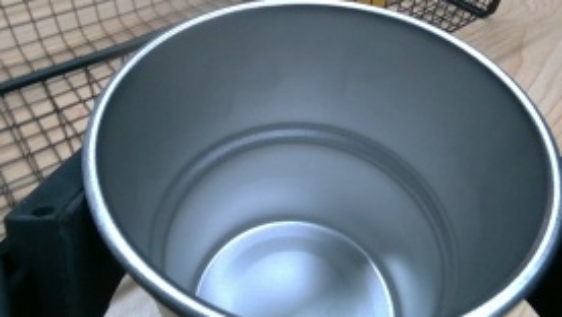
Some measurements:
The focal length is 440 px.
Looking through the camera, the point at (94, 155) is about 6.3 centimetres away.
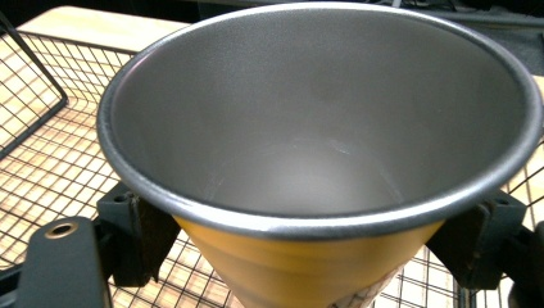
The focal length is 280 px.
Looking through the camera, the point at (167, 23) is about 37.7 centimetres away.
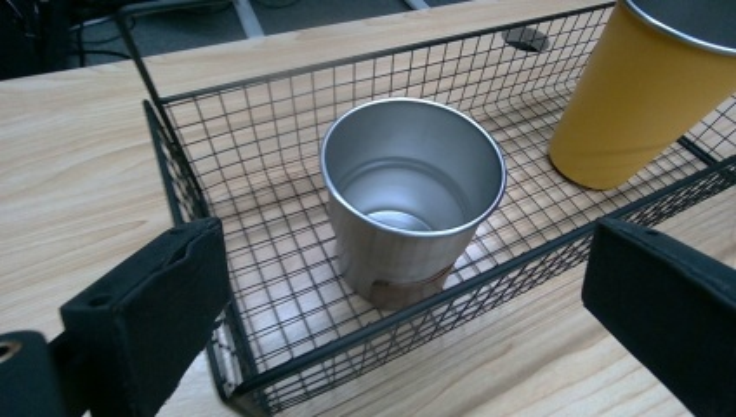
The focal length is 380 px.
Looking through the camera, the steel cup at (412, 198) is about 23.2 centimetres away.
